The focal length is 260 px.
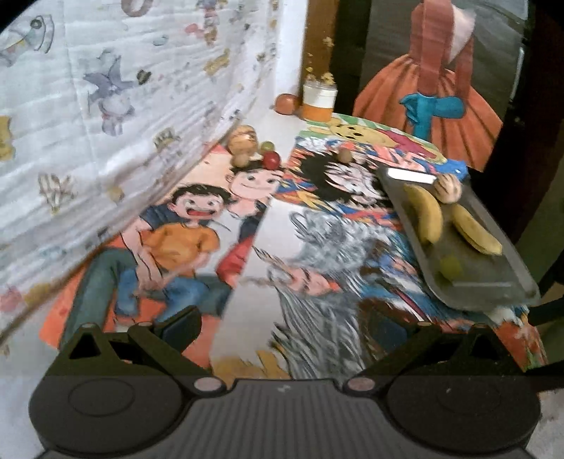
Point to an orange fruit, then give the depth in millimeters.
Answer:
(284, 103), 615 millimeters

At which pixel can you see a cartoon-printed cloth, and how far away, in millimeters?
[105, 123], 154 millimeters

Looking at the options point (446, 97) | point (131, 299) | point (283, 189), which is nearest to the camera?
point (131, 299)

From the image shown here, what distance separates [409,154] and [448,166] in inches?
3.59

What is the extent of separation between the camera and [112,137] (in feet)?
0.544

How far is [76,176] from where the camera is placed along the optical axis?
143 mm

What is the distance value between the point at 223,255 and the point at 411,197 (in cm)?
27.0

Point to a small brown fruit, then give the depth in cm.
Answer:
(344, 154), 42.7 cm

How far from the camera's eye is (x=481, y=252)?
281 mm

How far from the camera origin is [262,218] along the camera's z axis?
0.961 feet

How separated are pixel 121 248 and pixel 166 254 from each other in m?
0.050

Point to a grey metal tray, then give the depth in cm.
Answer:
(494, 282), 24.8 cm

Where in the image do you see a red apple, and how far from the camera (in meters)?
(270, 160), 0.378 meters

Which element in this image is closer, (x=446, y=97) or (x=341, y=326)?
(x=341, y=326)

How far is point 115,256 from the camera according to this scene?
215 millimetres

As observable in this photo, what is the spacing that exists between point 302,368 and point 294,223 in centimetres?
16.3

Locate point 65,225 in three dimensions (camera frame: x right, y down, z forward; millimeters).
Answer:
(-167, -15, 147)

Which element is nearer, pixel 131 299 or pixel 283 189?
pixel 131 299

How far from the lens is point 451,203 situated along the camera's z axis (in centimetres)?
37.4

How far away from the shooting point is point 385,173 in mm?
416

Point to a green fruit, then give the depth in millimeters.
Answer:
(451, 266), 243 millimeters

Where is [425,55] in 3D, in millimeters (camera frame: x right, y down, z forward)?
(486, -650, 623)

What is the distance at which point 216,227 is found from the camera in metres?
0.274
